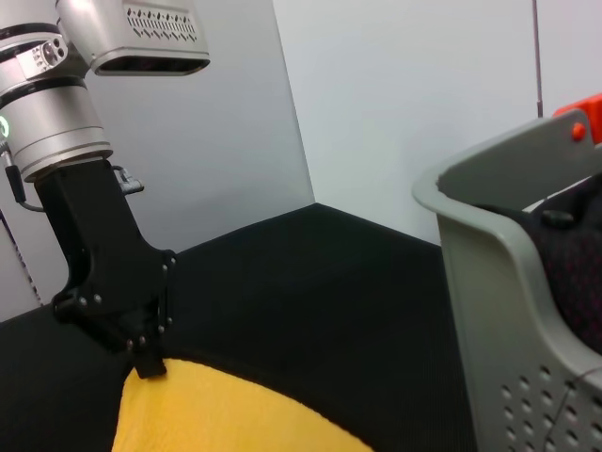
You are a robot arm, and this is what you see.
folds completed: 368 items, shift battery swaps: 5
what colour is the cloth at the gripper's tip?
yellow
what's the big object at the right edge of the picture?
It's a grey plastic laundry basket with holes in its side.
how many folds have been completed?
368 items
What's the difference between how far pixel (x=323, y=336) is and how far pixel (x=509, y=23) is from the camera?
7.2 cm
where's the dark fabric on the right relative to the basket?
The dark fabric is in the grey basket.
